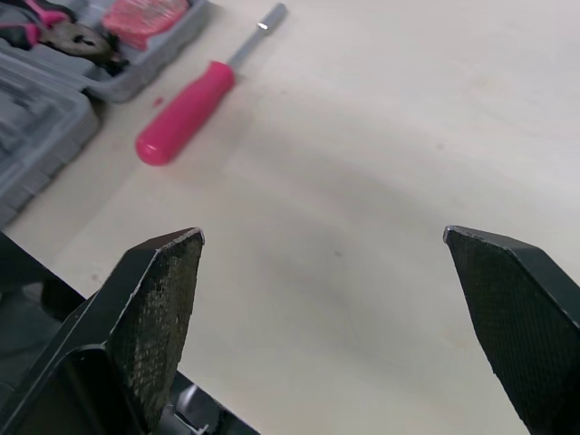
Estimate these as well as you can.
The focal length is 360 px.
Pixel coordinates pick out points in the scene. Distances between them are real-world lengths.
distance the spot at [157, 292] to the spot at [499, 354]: 7.3 centimetres
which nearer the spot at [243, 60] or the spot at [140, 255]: the spot at [140, 255]
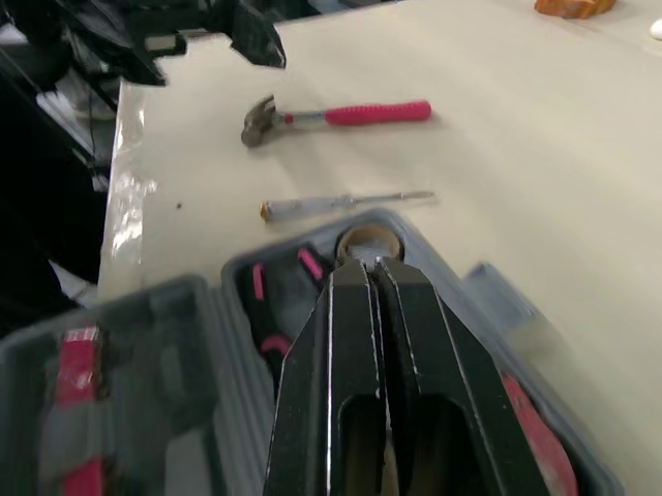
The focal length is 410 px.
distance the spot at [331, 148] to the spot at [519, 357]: 24.2 centimetres
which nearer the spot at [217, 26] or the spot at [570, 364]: the spot at [570, 364]
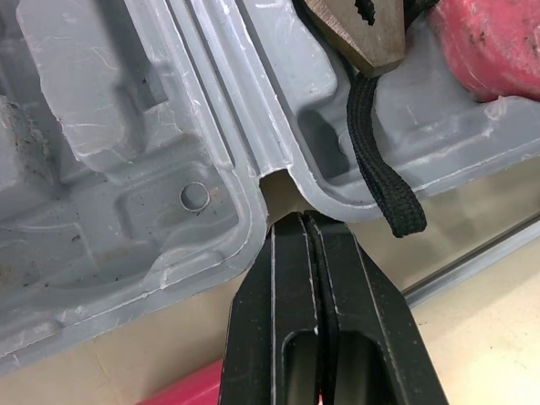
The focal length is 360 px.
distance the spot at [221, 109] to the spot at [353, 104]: 3.4 centimetres
